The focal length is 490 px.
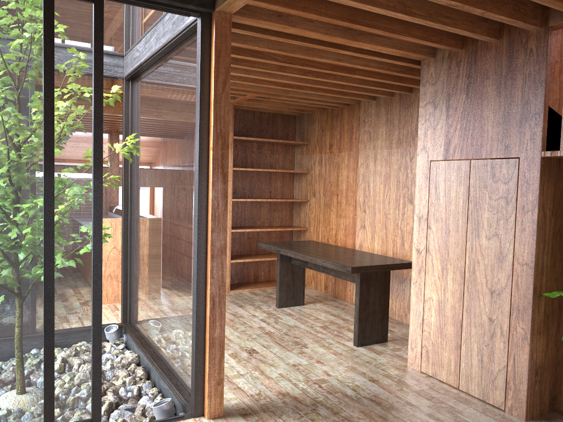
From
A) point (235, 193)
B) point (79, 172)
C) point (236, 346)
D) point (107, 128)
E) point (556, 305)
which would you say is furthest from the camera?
point (107, 128)

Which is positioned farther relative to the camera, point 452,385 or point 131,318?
point 131,318

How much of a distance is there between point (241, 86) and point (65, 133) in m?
2.63

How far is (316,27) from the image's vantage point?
2.98 metres

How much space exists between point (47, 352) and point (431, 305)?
2486 mm

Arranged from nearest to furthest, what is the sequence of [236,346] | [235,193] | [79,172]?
[79,172]
[236,346]
[235,193]

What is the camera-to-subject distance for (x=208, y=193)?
2751 mm

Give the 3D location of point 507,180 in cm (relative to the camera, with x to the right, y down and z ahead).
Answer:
(133, -20, 298)

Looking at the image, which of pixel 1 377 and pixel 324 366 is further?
pixel 324 366

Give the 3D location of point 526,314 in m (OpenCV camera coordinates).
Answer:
(1.40, 0.59, 2.88)

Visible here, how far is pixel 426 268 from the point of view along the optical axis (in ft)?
11.7

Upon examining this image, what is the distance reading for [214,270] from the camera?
9.04 feet

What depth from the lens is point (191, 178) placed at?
120 inches

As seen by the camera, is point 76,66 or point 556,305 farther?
point 556,305

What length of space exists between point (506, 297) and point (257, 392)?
66.3 inches

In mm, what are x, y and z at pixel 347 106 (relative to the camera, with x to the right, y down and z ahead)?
(677, -1262, 5721)

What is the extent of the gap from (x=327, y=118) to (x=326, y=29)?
3.09 metres

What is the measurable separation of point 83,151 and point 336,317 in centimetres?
329

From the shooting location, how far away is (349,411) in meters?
2.95

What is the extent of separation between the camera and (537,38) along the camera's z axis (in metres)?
2.80

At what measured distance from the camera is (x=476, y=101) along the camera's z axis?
3170mm

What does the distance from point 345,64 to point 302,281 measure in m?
2.59

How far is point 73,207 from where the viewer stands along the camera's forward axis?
2439 mm
